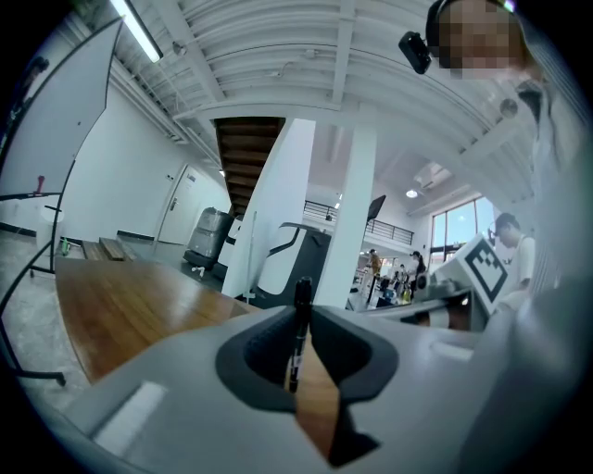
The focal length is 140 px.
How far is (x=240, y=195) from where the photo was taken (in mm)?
2814

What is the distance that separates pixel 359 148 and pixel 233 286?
1.72m

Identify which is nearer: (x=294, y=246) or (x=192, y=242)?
(x=294, y=246)

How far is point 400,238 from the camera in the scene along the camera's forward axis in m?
5.86

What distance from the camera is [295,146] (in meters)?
1.81

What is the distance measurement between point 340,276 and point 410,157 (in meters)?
4.89

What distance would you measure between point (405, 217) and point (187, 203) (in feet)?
28.33

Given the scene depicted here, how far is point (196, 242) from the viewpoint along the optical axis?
2083 millimetres

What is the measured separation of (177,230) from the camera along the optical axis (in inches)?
111.68

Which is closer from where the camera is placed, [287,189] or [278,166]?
[278,166]

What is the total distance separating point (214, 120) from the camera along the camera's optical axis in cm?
167.1

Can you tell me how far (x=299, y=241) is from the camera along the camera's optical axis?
1.42 m

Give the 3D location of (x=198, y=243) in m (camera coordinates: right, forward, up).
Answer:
(-1.683, 2.077, -0.104)

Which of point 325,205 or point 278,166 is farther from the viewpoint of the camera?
point 325,205

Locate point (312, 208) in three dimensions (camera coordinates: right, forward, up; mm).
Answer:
(666, 6341, 1302)

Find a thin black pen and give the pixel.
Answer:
(296, 347)

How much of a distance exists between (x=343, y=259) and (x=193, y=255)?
7.554 feet

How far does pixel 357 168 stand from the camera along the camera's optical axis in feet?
3.41
